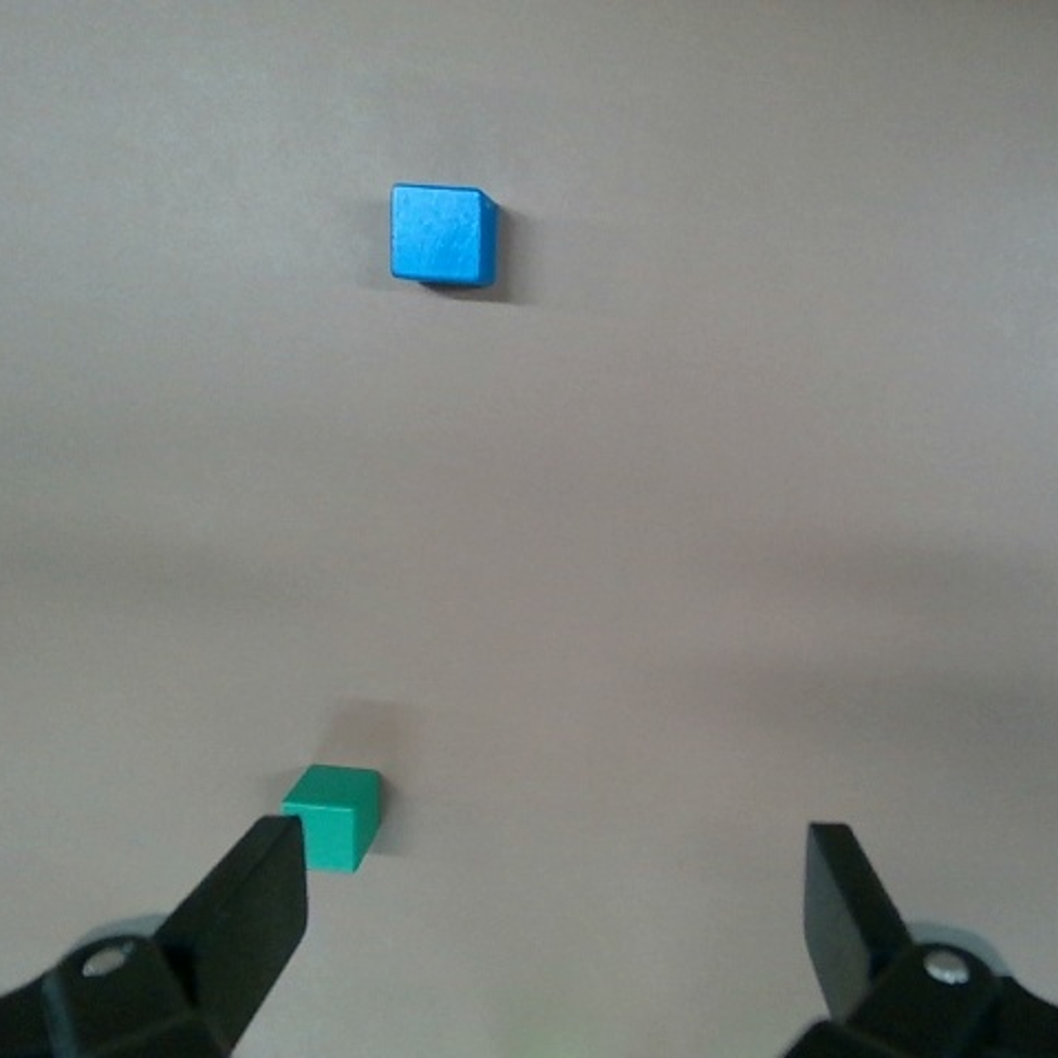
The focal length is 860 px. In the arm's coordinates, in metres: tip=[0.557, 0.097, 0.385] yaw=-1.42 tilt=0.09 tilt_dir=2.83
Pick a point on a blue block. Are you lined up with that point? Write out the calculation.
Blue block: pixel (441, 225)
Where the gripper would land: (622, 505)
Gap right in the image ≈ -0.094 m
Gap up in the image ≈ 0.164 m
Image right, in the arm's axes = (cos(yaw), sin(yaw)) = (cos(-1.42), sin(-1.42)) = (0.150, -0.989)
Image up, in the arm's axes = (-sin(yaw), cos(yaw)) = (0.989, 0.150)
Move = gap right × image right + gap up × image up = -0.094 × (0.150, -0.989) + 0.164 × (0.989, 0.150) = (0.148, 0.118) m
New position = tip + move = (0.557, 0.097) + (0.148, 0.118) = (0.705, 0.215) m
Length of the move = √(0.148² + 0.118²) = 0.189 m
Lined up (within 0.02 m)? 0.189 ≥ 0.02, so no
